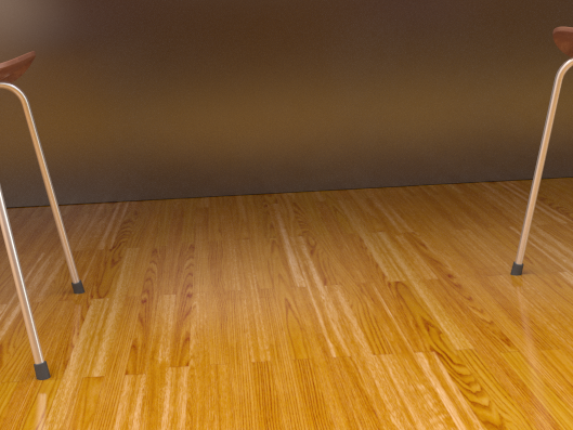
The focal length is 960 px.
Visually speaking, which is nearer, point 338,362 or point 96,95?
point 338,362

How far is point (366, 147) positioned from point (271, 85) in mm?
271

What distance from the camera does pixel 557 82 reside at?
1.48 metres

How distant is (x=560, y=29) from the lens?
4.42 ft

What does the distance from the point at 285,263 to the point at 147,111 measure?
27.5 inches

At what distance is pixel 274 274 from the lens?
1626 millimetres

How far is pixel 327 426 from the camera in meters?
1.05

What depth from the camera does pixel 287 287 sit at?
1.55m

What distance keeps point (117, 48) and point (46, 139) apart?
270 millimetres

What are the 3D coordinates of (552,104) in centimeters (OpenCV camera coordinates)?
(41, -17, 149)

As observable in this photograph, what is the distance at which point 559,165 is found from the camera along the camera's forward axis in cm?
232

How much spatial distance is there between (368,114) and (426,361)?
3.66 feet

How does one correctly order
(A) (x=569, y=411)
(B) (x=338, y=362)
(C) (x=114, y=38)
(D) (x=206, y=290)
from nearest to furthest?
(A) (x=569, y=411) < (B) (x=338, y=362) < (D) (x=206, y=290) < (C) (x=114, y=38)

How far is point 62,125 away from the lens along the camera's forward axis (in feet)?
7.23

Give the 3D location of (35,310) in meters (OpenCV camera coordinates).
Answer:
(-0.39, 0.15, 1.48)

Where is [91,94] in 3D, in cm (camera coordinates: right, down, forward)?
(-45, -28, 220)

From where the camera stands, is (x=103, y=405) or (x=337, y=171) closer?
(x=103, y=405)

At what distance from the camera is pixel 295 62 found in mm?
2218

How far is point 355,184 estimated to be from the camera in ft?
7.53

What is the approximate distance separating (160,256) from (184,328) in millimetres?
410

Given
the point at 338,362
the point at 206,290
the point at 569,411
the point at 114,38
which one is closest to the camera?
the point at 569,411

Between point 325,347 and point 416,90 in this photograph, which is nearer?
point 325,347

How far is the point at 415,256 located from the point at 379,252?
0.07 m
